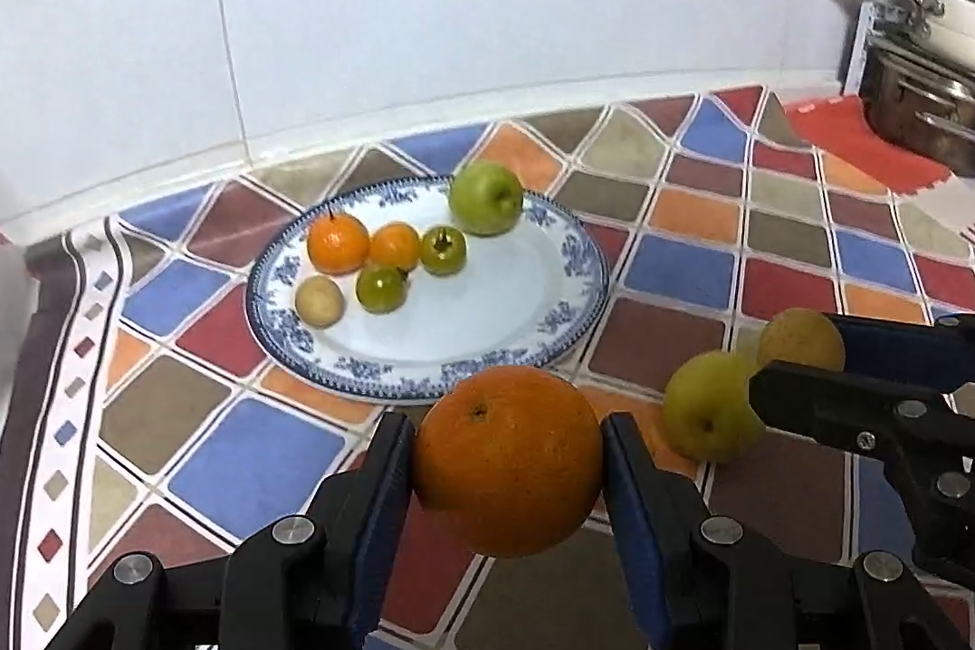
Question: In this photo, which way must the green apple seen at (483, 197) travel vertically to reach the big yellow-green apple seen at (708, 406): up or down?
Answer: down

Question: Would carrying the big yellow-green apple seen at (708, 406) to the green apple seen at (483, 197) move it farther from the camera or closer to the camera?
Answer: farther

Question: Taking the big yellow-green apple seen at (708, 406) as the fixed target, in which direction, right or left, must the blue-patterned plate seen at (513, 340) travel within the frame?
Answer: right

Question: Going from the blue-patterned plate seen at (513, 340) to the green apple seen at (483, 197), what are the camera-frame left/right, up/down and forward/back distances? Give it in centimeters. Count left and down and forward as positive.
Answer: (1.8, -8.5, 6.3)

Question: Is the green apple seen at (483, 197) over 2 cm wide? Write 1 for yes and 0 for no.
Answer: 1

